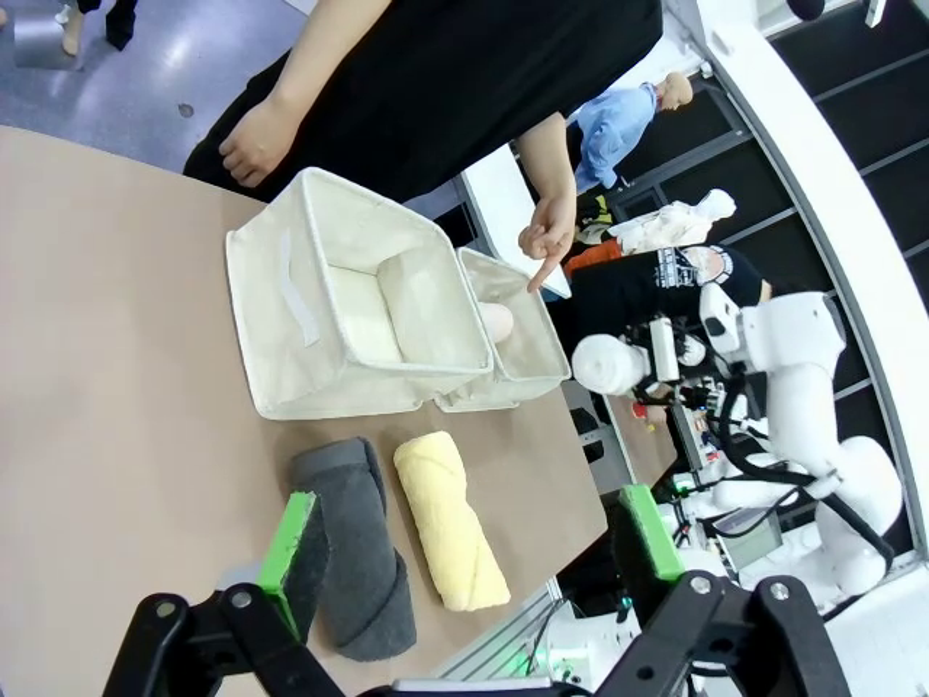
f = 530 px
Can the hand, opened 10 centimetres, get around the yellow towel near <469, 580>? Return a boolean. Answer: True
The yellow towel near <469, 580> from the grey towel near <366, 606>, distance (cm)? Reply in plain English. Answer: The vector from the yellow towel near <469, 580> to the grey towel near <366, 606> has a length of 17.5 centimetres.
